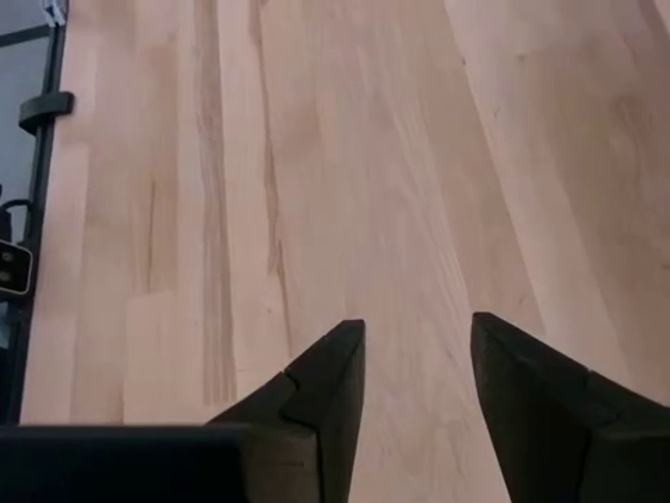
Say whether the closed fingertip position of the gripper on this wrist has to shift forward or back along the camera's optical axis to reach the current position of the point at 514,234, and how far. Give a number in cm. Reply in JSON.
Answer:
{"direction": "forward", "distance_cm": 23.8}

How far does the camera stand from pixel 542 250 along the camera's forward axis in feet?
1.102

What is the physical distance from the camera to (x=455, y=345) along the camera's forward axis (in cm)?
32.7

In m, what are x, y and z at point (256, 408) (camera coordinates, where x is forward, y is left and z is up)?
(0.062, 0.011, -0.021)

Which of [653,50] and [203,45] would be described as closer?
[653,50]

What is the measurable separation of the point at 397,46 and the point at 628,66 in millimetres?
208

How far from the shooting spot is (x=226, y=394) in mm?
354

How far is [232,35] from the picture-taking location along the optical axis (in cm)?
49.1

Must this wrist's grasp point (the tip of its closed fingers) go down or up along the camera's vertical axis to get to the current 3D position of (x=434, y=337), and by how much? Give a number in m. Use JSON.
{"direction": "down", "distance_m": 0.044}

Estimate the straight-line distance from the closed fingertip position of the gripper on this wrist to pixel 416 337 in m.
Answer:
0.236

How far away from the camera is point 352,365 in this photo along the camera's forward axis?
79mm

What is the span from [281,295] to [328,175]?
0.372 ft

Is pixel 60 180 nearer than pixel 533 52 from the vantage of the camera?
No

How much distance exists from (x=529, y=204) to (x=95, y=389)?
0.381 metres

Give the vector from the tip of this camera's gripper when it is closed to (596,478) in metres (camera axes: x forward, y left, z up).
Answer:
(-0.054, -0.014, -0.009)

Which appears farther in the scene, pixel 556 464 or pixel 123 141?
pixel 123 141

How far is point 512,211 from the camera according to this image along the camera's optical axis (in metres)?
0.352

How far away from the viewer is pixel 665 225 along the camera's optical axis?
32.0 cm

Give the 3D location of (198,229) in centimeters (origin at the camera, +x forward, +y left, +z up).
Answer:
(41.3, 12.0, 1.9)

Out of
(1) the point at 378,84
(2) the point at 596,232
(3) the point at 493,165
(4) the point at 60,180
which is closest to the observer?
(2) the point at 596,232

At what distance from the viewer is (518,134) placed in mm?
374

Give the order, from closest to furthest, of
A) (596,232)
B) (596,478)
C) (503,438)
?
(596,478) < (503,438) < (596,232)

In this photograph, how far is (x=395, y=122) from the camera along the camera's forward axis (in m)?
0.406

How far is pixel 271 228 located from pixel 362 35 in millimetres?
218

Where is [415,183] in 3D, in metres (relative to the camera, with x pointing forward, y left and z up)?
(0.380, -0.069, 0.057)

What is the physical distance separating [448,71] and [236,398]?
33.7 centimetres

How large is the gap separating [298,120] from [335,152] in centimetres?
5.4
